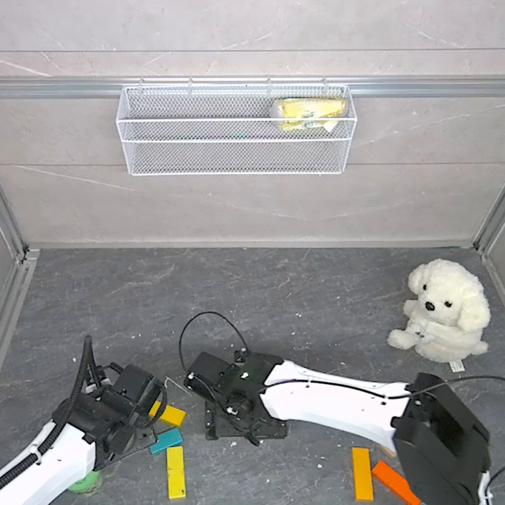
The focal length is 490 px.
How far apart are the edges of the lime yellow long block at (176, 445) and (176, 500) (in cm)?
9.3
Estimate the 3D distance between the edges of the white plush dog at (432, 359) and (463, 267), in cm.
20.8
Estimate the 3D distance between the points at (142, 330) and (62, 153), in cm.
42.4
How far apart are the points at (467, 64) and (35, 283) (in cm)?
103.1
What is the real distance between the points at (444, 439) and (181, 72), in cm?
77.1
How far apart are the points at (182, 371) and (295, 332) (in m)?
0.415
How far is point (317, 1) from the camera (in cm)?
82.9
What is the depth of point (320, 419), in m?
0.587
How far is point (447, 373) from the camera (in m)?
1.006
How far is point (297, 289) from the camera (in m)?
1.147
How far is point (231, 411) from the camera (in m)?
0.640
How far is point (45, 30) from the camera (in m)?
0.866
